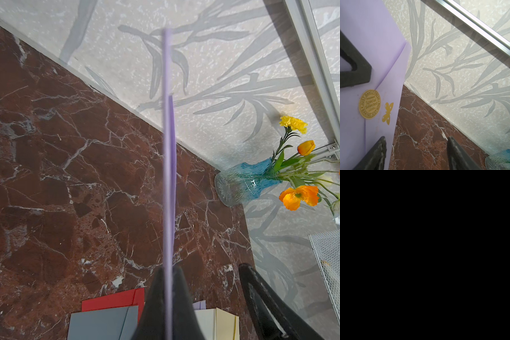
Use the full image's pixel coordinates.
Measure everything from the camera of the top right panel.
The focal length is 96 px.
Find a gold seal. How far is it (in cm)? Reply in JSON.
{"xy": [369, 103], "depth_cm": 8.9}
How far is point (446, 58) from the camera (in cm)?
45.7
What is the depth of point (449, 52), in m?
0.44
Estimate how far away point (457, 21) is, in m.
0.39
